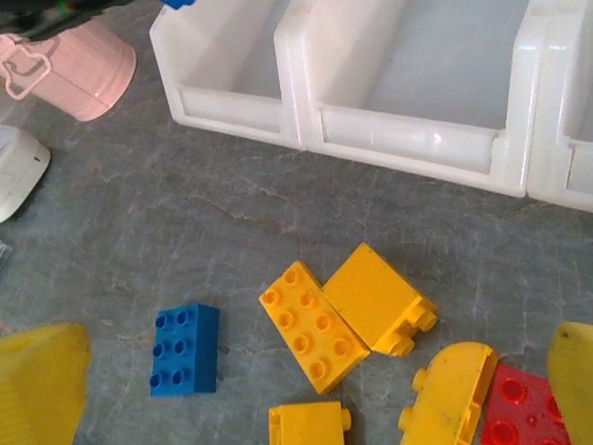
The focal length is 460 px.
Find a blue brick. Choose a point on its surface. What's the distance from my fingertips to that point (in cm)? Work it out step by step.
Where the fingertips would meet: at (320, 345), depth ~ 9.3 cm
Blue brick: at (186, 347), depth ~ 25.3 cm
Forward = object depth - fingertip depth = 25.3 - 9.3 = 16.0 cm
Right of the fingertips ~ -7.4 cm
Down from the fingertips ~ 6.2 cm
Total distance = sqrt(forward**2 + right**2 + down**2) = sqrt(16.0**2 + (-7.4)**2 + 6.2**2) = 18.7 cm
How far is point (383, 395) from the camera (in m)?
0.217
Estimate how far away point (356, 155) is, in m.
0.241
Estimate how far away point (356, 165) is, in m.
0.278
